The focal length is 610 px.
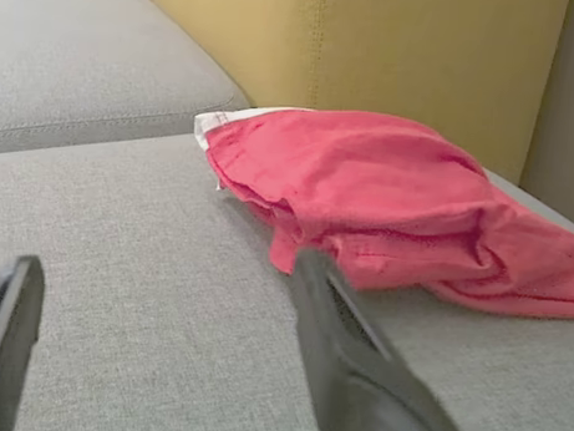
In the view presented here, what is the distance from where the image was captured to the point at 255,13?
2.383 ft

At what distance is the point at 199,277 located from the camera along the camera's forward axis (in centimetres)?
30.5

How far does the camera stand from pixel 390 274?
10.80 inches

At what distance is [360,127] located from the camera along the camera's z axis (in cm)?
38.1

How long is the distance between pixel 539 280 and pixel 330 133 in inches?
5.20

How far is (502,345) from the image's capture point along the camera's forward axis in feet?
0.956

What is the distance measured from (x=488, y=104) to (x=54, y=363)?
60.8 centimetres

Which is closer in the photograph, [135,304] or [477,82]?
[135,304]

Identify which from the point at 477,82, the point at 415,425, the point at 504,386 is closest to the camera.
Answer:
the point at 415,425

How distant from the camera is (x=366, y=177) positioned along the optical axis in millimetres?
330

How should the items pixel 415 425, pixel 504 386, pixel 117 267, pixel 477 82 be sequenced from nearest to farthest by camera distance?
pixel 415 425 → pixel 504 386 → pixel 117 267 → pixel 477 82

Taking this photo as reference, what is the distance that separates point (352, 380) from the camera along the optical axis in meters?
0.084

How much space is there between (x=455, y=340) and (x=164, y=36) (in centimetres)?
68.7

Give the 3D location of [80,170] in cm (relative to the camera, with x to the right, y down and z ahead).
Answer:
(-14.4, -3.2, 41.3)

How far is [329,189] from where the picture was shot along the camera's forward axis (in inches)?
12.09

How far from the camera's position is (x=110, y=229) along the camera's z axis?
33.4 cm

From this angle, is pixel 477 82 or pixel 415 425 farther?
pixel 477 82

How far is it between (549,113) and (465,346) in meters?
0.560

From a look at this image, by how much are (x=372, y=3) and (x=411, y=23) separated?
47 mm

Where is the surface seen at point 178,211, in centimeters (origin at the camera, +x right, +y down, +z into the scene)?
(-6.4, -0.3, 36.1)

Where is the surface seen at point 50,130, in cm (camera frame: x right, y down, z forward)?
(-24.4, -9.0, 60.5)

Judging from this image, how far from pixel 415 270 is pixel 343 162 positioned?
0.267ft
